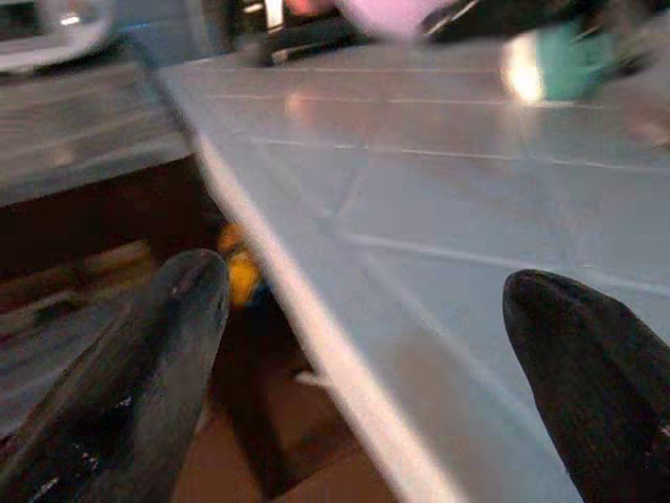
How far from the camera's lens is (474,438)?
121 mm

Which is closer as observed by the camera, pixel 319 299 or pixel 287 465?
pixel 319 299

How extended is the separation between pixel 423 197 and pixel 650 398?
17.7 cm

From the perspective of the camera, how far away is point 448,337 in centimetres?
15.1

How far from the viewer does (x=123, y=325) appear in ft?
0.228

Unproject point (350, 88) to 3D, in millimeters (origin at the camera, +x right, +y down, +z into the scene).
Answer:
(11, -157, 408)

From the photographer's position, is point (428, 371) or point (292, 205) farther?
point (292, 205)

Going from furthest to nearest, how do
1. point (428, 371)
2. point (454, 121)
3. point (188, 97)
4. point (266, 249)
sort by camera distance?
point (188, 97) → point (454, 121) → point (266, 249) → point (428, 371)

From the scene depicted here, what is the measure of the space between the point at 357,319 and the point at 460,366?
0.137ft

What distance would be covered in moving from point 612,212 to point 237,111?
0.310m

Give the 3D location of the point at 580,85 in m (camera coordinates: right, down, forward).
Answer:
(0.166, -0.114, 0.289)

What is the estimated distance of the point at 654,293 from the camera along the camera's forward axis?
0.526ft

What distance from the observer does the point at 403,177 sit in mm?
251

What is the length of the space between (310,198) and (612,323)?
0.605 feet

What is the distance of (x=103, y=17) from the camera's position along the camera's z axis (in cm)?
59.4

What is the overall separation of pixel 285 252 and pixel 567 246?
128 mm

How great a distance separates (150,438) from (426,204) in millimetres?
185

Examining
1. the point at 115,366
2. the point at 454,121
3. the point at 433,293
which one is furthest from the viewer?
the point at 454,121

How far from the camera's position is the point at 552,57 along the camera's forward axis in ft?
0.890

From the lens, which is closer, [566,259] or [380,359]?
[380,359]

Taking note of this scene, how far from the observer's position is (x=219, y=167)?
292 millimetres

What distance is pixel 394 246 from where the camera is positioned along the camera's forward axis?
0.647 ft

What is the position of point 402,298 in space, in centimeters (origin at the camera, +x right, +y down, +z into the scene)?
(2.5, 1.9, 17.0)
